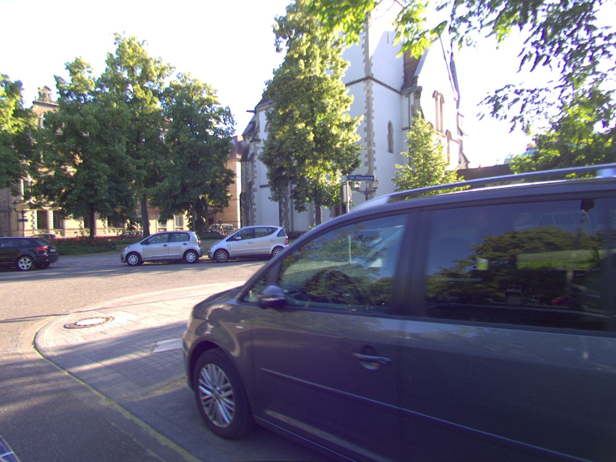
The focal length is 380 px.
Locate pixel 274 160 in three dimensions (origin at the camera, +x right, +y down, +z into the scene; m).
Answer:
(-2.04, -4.13, 23.12)

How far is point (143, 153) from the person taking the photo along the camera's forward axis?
37.2m

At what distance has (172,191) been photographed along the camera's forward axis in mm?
20014

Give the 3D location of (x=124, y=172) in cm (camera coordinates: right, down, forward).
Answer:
(-1292, -402, 2610)

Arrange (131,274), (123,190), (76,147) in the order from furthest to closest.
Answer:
1. (123,190)
2. (76,147)
3. (131,274)

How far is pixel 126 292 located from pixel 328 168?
1390cm

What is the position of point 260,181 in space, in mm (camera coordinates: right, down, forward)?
(-4458, -4500, 35827)

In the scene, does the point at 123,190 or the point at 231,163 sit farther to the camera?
the point at 231,163

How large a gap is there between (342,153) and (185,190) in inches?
365

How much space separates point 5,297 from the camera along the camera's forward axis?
889 cm

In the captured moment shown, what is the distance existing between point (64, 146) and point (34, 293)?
16581mm

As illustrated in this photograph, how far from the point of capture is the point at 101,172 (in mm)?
22859

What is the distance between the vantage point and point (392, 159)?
32495 mm

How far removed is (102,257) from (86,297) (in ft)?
42.5

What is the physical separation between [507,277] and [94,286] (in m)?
11.1

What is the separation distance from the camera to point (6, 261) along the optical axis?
48.3 ft

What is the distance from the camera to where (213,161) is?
21.0 meters

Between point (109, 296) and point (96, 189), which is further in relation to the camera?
point (96, 189)

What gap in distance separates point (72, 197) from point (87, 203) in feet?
3.04

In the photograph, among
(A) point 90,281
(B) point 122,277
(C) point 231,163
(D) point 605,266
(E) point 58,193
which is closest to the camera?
(D) point 605,266

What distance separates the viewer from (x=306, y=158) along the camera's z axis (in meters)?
22.7

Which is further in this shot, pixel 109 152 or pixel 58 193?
pixel 109 152

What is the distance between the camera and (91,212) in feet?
79.1
